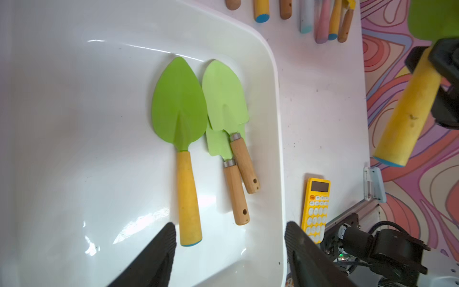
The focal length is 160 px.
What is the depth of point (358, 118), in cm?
51.8
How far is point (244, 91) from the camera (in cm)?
26.5
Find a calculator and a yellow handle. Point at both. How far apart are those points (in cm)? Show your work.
Calculator: at (314, 211), depth ≈ 35.2 cm
Yellow handle: at (188, 208), depth ≈ 18.5 cm
Difference across the image ≈ 24.5 cm
Depth difference = 35.2 - 18.5 = 16.7 cm
Straight-line distance = sqrt(difference across the image^2 + depth difference^2) = sqrt(24.5^2 + 16.7^2) = 29.7 cm
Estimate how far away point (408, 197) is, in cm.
52.7
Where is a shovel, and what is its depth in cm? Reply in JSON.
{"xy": [179, 109], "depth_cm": 20.8}
